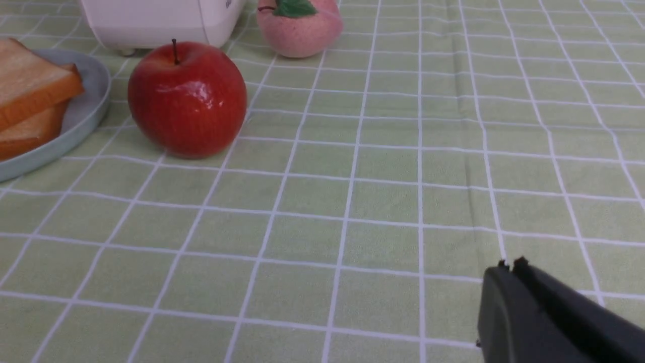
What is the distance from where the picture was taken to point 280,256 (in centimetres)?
27.4

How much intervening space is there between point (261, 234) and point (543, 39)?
0.365 metres

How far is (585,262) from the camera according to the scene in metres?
0.264

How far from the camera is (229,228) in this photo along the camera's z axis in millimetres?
292

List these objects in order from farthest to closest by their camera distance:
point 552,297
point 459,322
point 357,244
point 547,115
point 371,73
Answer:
point 371,73 → point 547,115 → point 357,244 → point 459,322 → point 552,297

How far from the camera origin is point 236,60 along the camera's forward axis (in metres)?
0.451

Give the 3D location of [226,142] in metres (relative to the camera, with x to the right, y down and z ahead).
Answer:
(-0.077, -0.034, 0.332)

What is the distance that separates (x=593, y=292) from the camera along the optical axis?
250mm

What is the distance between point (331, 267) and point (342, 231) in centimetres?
2.9

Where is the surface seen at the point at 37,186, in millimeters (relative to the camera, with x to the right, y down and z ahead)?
(-209, -3, 326)

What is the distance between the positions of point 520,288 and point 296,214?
0.213 m

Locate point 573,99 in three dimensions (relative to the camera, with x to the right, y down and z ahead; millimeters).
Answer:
(202, -76, 386)

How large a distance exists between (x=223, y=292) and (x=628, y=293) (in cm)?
22.2

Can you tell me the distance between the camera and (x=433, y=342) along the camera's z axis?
232 mm

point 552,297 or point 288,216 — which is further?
point 288,216

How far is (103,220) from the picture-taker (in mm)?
299

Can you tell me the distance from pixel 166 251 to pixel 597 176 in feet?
0.952

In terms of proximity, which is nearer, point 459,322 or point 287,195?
point 459,322

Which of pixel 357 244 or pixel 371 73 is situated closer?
pixel 357 244

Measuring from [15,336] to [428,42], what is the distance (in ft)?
1.378

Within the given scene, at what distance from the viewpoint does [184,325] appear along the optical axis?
0.795ft

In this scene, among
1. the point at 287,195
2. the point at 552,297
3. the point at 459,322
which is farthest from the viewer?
the point at 287,195

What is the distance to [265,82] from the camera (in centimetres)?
42.2
